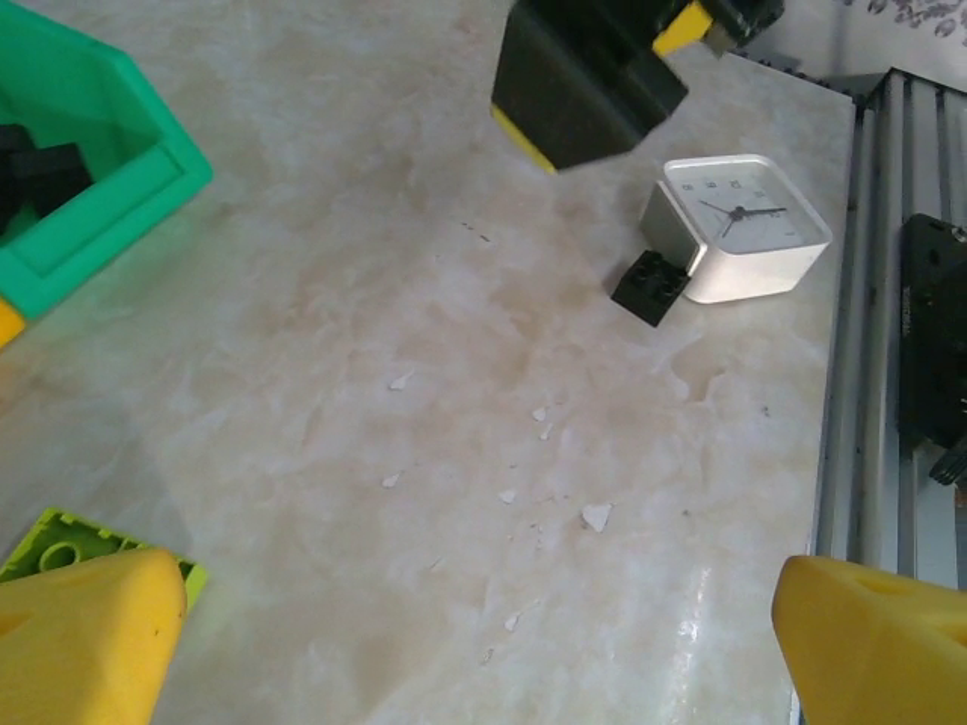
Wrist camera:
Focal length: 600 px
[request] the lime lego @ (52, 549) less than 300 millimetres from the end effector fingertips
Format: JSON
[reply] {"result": true}
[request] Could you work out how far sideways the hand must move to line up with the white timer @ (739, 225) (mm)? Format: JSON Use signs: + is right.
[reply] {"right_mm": 155}
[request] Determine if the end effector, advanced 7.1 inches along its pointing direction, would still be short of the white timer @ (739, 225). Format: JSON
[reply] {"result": true}
